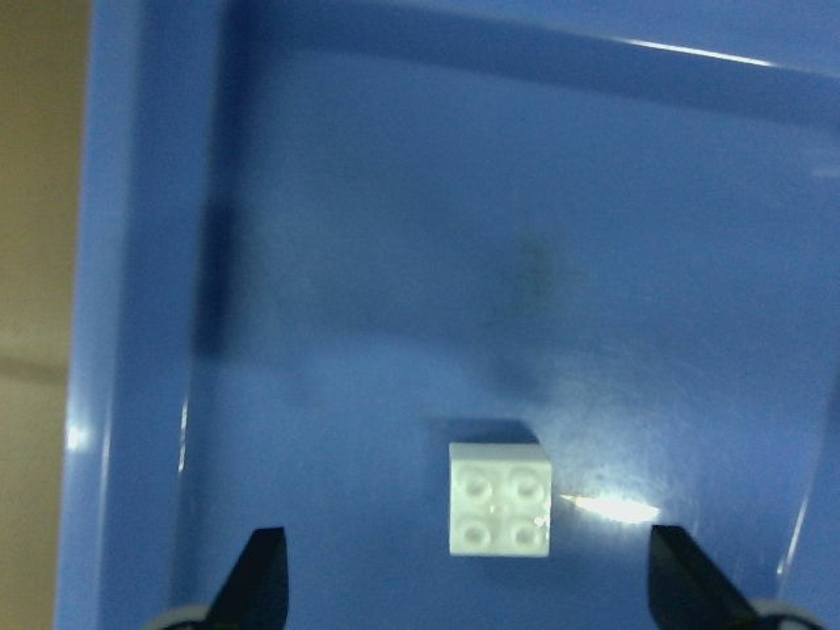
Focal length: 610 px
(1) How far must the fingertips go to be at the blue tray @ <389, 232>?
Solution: 120 millimeters
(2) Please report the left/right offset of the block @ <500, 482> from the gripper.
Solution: right by 14 millimeters
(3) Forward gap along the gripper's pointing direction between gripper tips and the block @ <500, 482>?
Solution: 54 millimeters
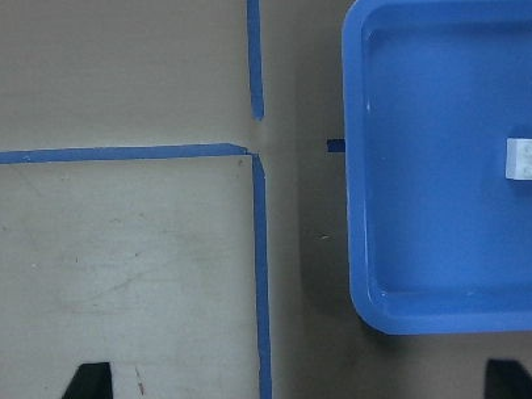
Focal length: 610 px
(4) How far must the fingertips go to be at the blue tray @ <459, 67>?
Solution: 383 millimeters
